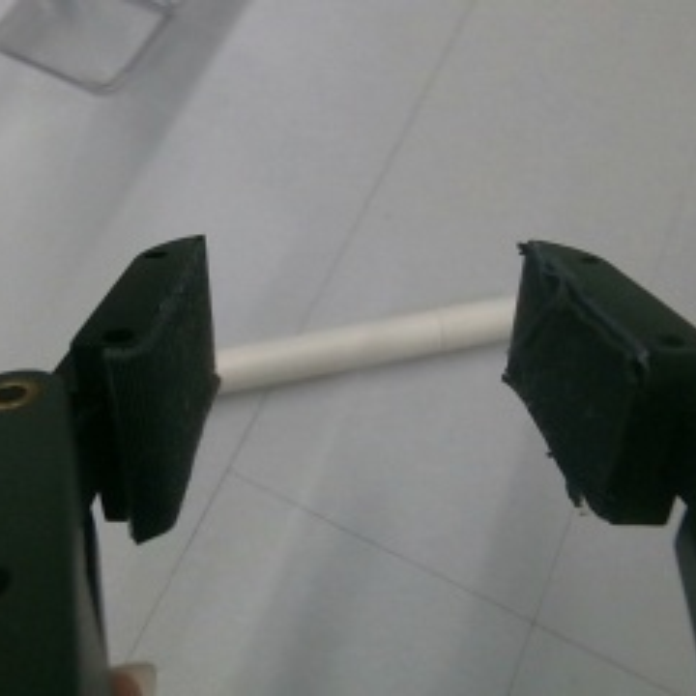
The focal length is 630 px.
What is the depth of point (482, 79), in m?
0.217
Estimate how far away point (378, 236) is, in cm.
20.0
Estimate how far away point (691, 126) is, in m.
0.208
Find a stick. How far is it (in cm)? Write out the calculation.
Location: (361, 346)
Edges: (362, 322), (371, 367)
Span in pixels = √((371 - 362)² + (367 - 322)²) = 46 px
Real span ≈ 1.4 cm
Depth = focal length × real span / span in pixels = 630 × 1.4 / 46 = 19.2 cm
